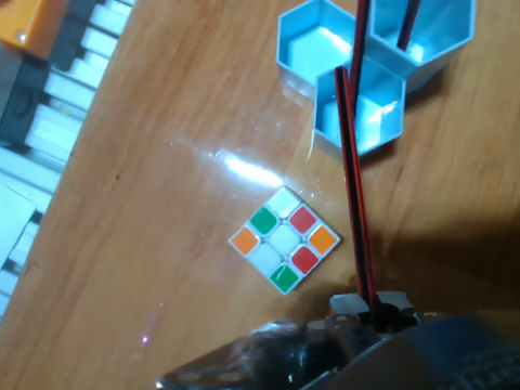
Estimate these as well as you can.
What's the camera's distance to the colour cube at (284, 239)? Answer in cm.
33.2 cm or so.
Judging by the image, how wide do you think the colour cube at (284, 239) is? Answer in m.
That'd be about 0.054 m.
